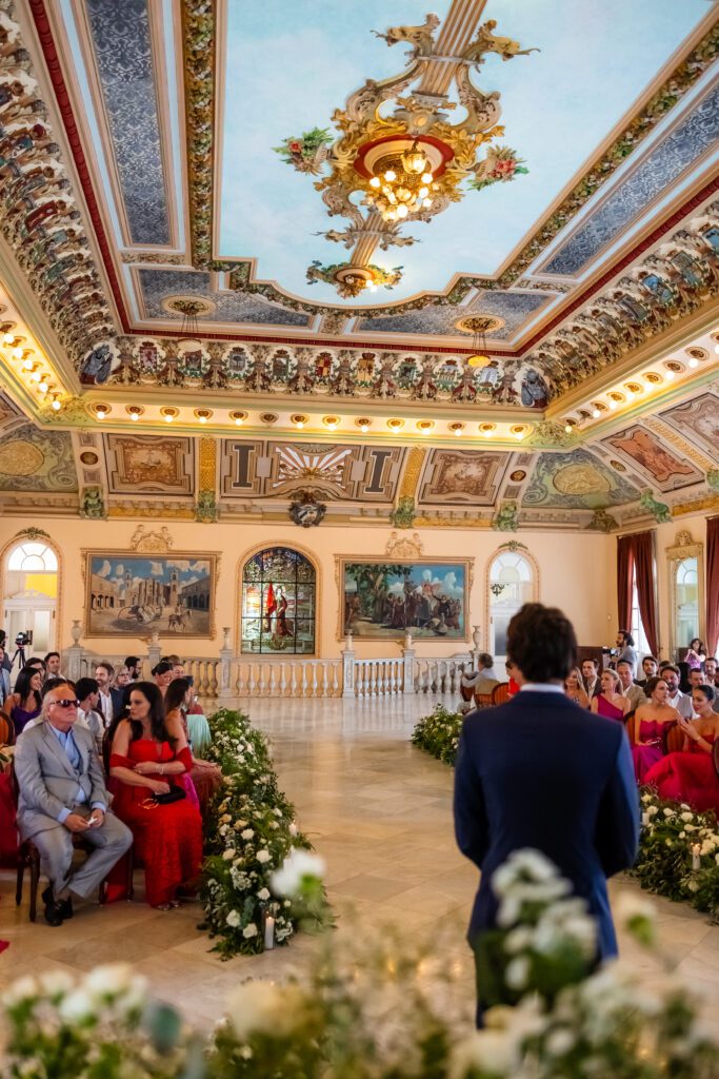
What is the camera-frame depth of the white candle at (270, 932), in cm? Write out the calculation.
Opposite edges: (269, 915), (269, 950)
Actual size parallel to the image plane: about 21.1 cm
Size in the image = 950 - 915 = 35 px
Focal length: about 870 px
Distance from the camera = focal length * actual size / size in the image = 870 * 21.1 / 35 = 524.5 cm
